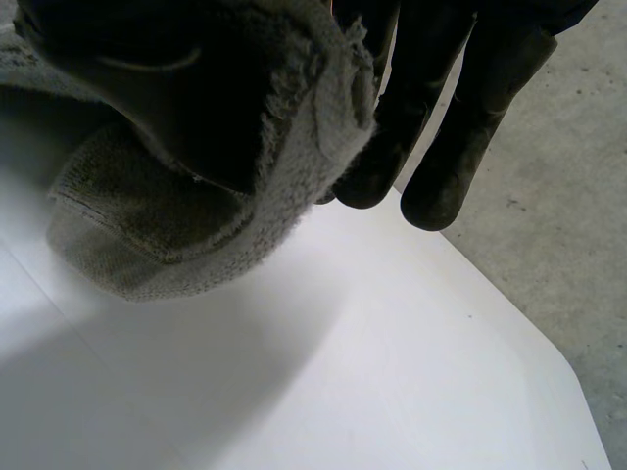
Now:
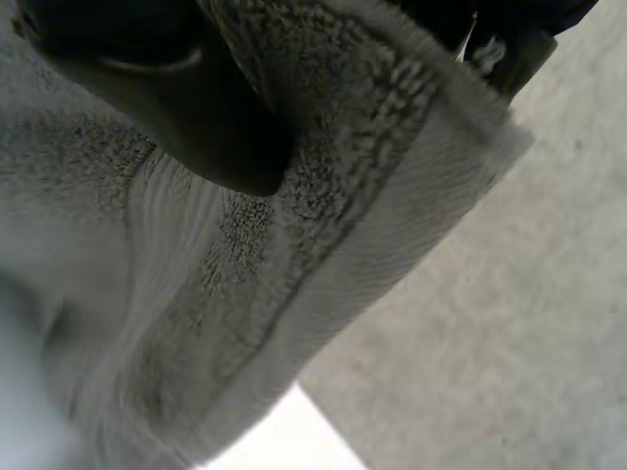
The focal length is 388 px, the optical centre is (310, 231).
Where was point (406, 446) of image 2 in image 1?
[572, 287]
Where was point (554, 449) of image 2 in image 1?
out of view
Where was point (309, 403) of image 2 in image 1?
[453, 248]
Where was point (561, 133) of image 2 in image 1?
out of view
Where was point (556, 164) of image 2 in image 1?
out of view
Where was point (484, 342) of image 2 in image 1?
out of view
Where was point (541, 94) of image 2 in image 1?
out of view
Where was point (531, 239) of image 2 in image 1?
out of view
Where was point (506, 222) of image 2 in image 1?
out of view
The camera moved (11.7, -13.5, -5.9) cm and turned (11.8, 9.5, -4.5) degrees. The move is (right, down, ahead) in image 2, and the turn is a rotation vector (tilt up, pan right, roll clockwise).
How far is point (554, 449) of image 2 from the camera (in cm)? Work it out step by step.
In image 1: out of view, so can't triangulate
Estimated depth ~ 58.8 cm
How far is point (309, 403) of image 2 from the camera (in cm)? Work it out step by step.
In image 1: (453, 248)
Lens distortion: small
Without the rotation = (453, 248) rotated by (-11.8, -9.5, 4.5) degrees = (382, 336)
Shift in x = 382 - 309 = 73 px
Pixels from centre = 382 - 310 = 72 px
Depth = (focal length * move right - pixels from centre * move ahead) / shift = (388 * 11.7 - 72 * (-5.9)) / 73 = (4539.6 - (-424.8)) / 73 = 4964.4 / 73 = 68.0 cm
